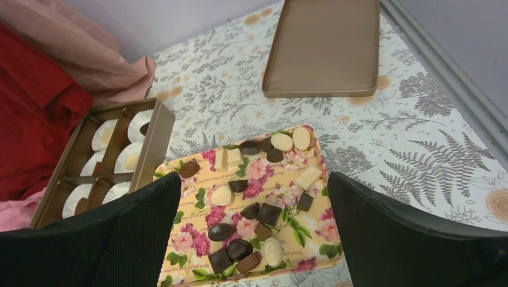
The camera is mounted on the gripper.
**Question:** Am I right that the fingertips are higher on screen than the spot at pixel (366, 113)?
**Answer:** no

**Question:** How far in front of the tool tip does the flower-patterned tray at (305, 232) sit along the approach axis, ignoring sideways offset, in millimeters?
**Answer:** approx. 53 millimeters

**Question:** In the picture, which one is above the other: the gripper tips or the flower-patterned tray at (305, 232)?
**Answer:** the gripper tips

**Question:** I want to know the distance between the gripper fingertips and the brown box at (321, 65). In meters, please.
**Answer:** approx. 0.404 meters

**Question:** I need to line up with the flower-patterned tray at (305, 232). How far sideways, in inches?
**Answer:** right 2.7 inches

